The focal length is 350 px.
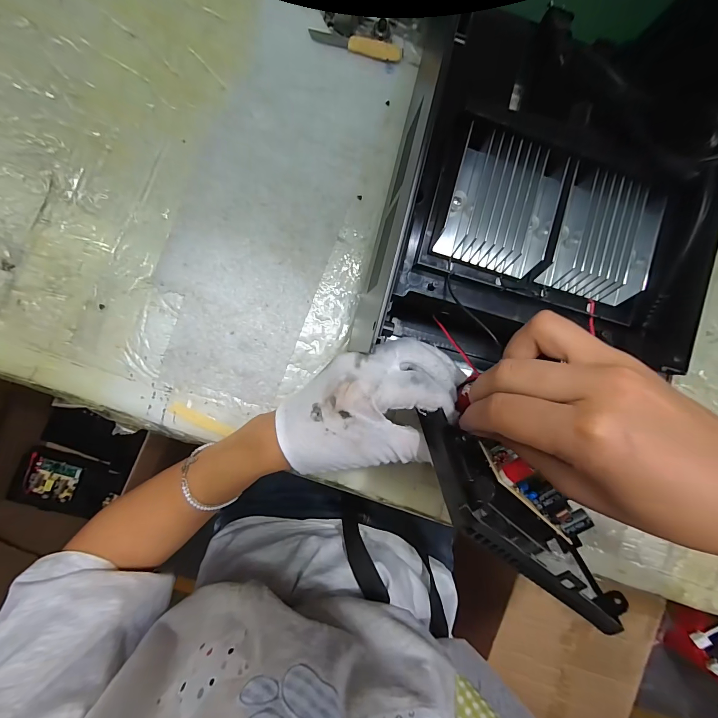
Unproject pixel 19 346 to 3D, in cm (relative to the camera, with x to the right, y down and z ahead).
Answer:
(-27.5, -1.0, 28.1)

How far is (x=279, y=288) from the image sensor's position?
0.309 m

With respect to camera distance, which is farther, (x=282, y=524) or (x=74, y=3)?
(x=282, y=524)

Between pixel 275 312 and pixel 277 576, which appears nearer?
pixel 275 312

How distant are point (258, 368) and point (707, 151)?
1.103 ft

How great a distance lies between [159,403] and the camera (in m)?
0.294

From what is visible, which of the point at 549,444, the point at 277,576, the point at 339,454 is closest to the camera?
the point at 549,444

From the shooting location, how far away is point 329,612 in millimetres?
329

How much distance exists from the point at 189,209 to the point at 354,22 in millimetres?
225

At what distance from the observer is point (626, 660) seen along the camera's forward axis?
0.672 metres

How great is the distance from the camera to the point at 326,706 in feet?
0.681

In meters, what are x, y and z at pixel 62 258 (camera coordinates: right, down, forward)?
(-0.245, -0.083, 0.286)

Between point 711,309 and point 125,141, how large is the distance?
58.7cm

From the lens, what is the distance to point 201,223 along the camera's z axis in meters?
0.299

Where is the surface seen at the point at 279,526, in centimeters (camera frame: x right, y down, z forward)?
(-10.7, 22.6, 46.8)

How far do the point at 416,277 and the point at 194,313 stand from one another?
19.5cm

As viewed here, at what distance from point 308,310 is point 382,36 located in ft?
0.870

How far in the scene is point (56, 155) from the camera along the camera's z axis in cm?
28.8

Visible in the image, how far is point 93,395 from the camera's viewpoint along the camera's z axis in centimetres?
28.9

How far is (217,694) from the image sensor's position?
8.18 inches

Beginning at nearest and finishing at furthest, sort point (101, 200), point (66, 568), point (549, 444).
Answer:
1. point (549, 444)
2. point (66, 568)
3. point (101, 200)

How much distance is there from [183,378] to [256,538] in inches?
10.17

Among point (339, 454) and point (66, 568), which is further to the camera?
point (66, 568)
